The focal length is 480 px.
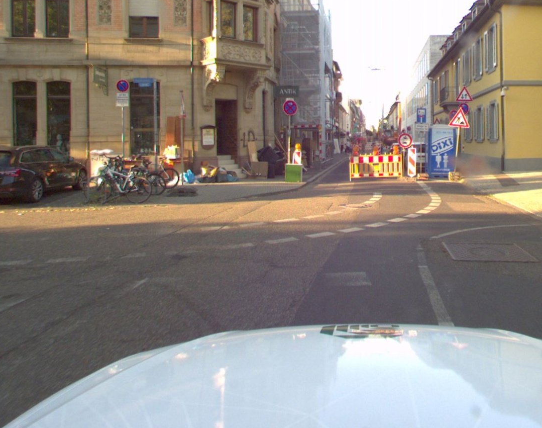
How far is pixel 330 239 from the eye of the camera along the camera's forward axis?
7.49 m

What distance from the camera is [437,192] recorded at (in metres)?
14.7

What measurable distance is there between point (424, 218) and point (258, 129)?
12881 millimetres

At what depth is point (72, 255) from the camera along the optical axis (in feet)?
24.4

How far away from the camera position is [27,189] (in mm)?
13315

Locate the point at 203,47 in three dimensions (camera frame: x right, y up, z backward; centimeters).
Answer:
(-253, 647, -1899)

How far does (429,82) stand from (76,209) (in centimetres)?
4288

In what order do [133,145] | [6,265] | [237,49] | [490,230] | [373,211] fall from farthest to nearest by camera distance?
1. [133,145]
2. [237,49]
3. [373,211]
4. [490,230]
5. [6,265]

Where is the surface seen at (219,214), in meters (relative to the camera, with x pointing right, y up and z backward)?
(-1.01, 0.02, -10.91)

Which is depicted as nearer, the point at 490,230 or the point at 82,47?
the point at 490,230

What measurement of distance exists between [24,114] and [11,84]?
3.30m

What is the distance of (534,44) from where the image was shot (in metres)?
19.5

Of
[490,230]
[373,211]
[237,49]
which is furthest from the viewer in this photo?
[237,49]

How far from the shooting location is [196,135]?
19.4m

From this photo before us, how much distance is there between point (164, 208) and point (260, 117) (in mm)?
10088

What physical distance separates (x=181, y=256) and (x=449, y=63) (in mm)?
33450

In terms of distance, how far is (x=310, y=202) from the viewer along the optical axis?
503 inches

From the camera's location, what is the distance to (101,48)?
751 inches

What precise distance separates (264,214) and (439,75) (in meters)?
35.1

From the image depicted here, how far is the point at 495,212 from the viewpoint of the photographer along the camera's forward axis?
10377mm

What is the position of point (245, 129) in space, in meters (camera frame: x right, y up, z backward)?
(-0.93, 3.55, -20.64)

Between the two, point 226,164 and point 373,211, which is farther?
point 226,164

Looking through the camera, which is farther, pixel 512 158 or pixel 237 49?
pixel 512 158
